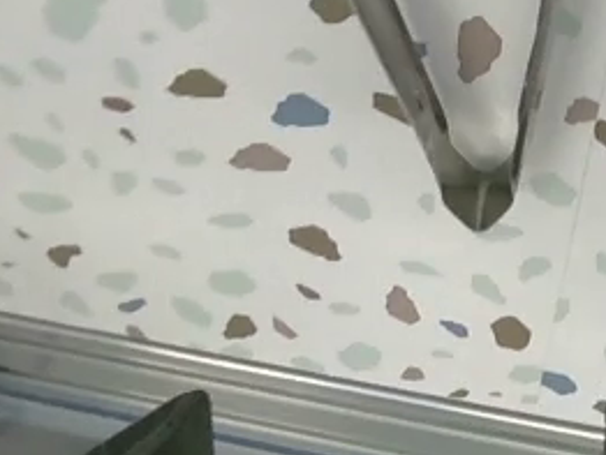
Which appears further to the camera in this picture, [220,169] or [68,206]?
[68,206]

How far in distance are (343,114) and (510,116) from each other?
5.0 cm

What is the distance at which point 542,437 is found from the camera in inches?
14.17

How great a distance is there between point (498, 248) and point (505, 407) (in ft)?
0.302

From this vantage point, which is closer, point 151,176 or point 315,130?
point 315,130

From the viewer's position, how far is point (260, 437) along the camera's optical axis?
425mm

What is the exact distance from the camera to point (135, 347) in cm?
40.2

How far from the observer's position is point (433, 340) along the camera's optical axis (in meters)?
0.338

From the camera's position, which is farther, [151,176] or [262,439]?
[262,439]

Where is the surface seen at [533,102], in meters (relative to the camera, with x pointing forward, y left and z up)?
(0.248, -0.063, 0.034)

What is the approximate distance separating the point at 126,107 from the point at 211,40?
0.147 feet

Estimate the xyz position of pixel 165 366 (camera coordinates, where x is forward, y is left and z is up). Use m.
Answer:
(0.407, 0.060, -0.061)

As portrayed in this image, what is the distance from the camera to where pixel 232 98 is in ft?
0.926

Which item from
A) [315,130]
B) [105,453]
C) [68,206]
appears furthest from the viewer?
[68,206]

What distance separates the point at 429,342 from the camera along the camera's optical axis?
13.35 inches

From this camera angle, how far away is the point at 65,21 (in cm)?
28.2

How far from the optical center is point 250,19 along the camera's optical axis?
0.260 metres

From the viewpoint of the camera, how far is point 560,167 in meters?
0.261

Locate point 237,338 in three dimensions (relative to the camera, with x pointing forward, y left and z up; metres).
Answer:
(0.376, 0.026, -0.046)

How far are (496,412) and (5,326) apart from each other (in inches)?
8.69

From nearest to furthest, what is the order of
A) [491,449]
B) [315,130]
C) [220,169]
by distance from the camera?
[315,130]
[220,169]
[491,449]

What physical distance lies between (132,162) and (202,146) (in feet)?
0.098

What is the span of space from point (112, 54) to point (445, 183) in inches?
4.20
